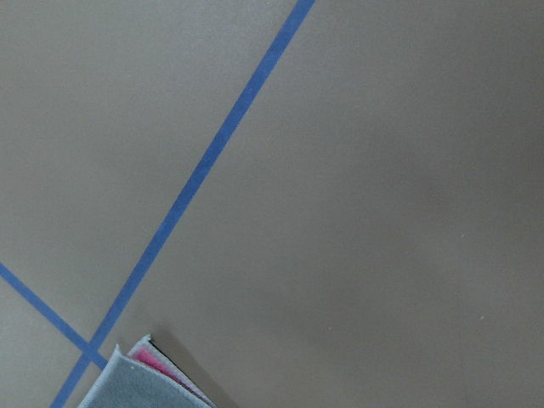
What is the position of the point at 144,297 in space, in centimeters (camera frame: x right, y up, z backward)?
(-9.8, -7.3, -30.1)

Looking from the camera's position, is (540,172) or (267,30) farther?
(267,30)

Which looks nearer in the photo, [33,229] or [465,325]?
[465,325]

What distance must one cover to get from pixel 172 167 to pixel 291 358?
0.526ft

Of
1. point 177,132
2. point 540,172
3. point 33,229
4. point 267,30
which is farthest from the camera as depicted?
point 33,229

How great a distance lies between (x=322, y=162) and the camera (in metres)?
0.258

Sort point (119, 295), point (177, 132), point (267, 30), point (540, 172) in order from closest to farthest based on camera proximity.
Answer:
point (540, 172)
point (267, 30)
point (177, 132)
point (119, 295)

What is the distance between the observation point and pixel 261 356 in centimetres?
27.8

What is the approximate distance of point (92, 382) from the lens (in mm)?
320

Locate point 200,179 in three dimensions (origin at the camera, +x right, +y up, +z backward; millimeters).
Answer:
(-52, 16, -283)

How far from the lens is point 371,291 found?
254 millimetres

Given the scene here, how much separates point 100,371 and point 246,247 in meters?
0.165

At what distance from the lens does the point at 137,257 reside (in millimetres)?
301

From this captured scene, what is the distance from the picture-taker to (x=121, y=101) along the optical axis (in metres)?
0.298

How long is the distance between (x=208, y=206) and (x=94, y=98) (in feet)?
0.417

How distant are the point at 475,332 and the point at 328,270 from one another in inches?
3.76

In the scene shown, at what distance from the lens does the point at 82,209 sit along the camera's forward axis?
1.029 ft

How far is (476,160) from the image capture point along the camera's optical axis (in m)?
0.233

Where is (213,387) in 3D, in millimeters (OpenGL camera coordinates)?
(-43, -137, -290)

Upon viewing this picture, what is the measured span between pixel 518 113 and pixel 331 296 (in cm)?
15.8

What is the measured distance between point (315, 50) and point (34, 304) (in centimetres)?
30.6

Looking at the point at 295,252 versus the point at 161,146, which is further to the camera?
the point at 161,146

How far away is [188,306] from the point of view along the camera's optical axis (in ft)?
0.957
